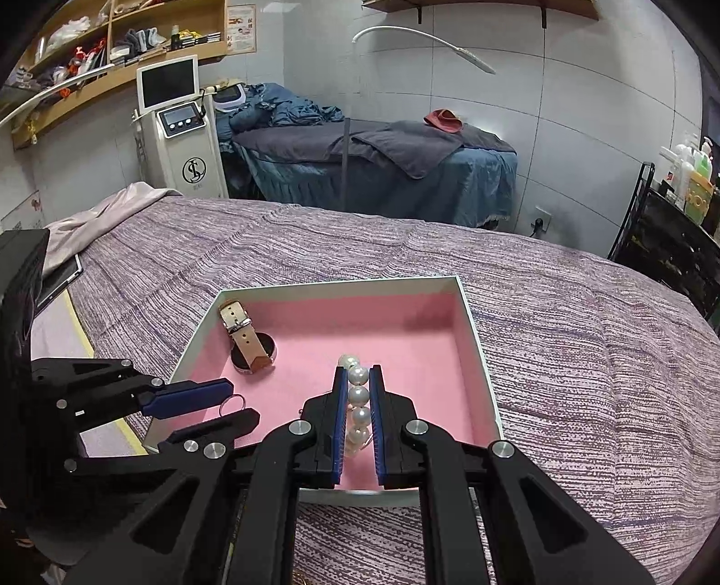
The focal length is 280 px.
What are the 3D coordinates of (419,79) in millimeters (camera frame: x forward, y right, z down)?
(1167, 319, -1163)

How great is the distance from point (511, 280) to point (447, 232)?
4.85 inches

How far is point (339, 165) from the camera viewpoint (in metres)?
0.869

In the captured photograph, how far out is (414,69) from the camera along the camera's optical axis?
1151 millimetres

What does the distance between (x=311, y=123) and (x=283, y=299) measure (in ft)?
5.255

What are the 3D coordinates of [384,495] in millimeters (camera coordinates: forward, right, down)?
(94, 10, 84)

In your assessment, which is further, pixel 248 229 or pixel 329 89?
pixel 329 89

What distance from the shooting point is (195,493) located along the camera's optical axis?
48mm

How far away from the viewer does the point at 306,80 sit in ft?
5.981

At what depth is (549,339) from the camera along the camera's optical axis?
0.647 ft

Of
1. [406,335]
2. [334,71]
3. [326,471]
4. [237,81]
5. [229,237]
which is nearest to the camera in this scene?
[326,471]

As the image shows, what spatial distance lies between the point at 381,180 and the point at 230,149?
1328mm

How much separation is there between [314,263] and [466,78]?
4.336 feet

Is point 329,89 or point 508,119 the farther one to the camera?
point 329,89

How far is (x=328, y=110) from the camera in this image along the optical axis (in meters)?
1.472

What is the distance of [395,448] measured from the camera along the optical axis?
6.9 cm

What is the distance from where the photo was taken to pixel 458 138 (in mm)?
696

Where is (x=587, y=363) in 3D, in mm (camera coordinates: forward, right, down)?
(167, 187, 56)

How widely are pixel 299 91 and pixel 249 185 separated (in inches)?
46.18

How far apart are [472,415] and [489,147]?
0.927 metres

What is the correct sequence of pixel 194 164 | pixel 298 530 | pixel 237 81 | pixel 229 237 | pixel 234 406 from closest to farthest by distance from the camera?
pixel 298 530 < pixel 234 406 < pixel 229 237 < pixel 194 164 < pixel 237 81

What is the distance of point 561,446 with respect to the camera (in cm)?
12.7

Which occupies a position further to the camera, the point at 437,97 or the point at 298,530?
the point at 437,97
